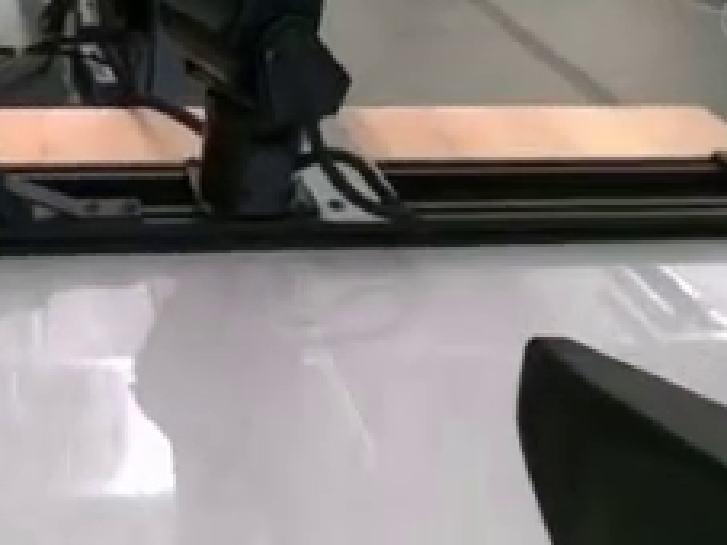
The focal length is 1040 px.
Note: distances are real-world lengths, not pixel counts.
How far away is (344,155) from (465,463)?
215mm

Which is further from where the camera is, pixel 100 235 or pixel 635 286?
pixel 635 286

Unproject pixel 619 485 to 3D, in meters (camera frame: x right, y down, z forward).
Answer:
(0.021, 0.018, 0.097)

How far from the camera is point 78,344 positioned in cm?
49.5

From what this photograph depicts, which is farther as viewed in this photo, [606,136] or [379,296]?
[606,136]

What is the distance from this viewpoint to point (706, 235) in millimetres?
694

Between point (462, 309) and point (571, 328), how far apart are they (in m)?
0.06

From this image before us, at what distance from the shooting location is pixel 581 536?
4.04 inches

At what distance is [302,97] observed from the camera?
546 millimetres

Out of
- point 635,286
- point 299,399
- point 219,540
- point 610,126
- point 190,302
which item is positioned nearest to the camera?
point 219,540

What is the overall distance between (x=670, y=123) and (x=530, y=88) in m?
2.20

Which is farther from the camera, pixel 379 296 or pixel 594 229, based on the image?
pixel 594 229

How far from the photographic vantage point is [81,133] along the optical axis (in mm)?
684

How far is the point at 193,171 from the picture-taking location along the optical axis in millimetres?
617

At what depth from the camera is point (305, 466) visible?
45.6 centimetres

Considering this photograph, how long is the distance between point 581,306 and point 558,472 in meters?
0.51

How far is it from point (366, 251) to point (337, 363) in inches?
4.38

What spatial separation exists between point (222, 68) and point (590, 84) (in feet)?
8.74

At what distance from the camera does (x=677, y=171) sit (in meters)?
0.73

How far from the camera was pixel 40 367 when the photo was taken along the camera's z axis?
47.6 centimetres

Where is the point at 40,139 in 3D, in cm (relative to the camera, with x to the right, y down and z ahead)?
(-21.6, -8.9, 66.6)

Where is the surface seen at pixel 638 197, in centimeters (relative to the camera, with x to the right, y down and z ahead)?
(16.8, -4.9, 71.5)

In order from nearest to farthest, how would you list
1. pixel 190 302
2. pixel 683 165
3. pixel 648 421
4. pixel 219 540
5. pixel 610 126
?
pixel 648 421 < pixel 219 540 < pixel 190 302 < pixel 683 165 < pixel 610 126
